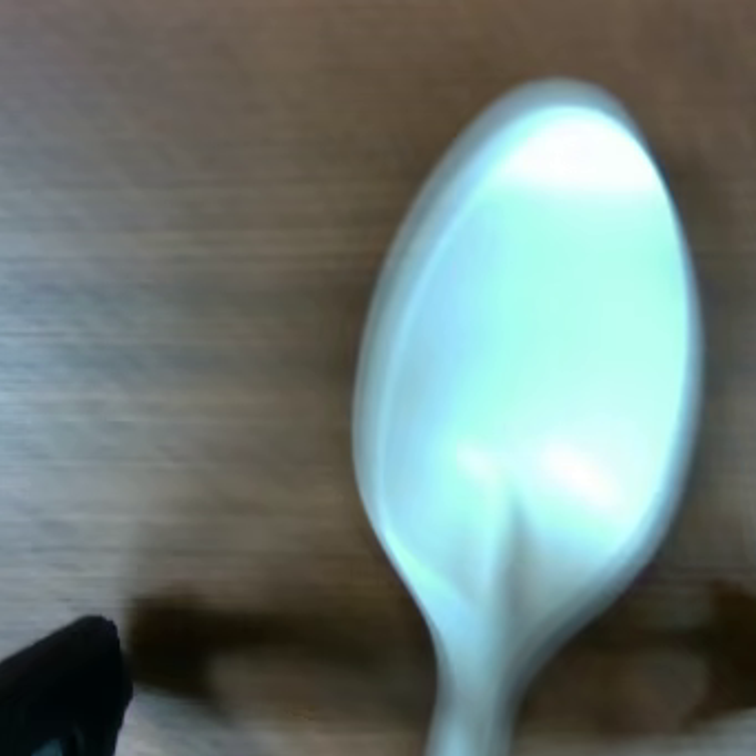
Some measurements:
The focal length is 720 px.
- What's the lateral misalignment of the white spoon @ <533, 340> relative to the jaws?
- 1.0 cm right.
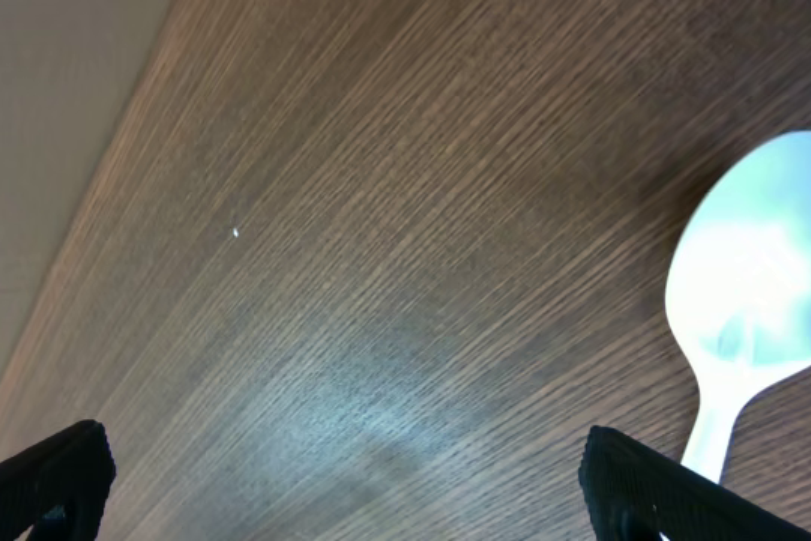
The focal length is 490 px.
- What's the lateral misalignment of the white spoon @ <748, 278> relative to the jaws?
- 10.3 cm right.
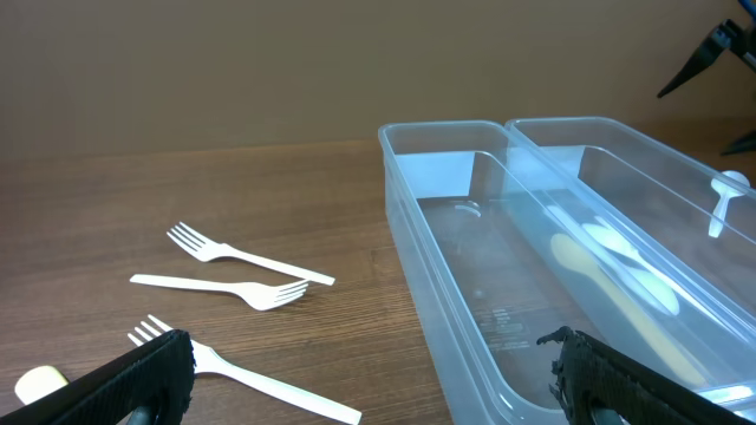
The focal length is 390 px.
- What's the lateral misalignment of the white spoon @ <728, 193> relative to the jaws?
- 27.9 cm right.
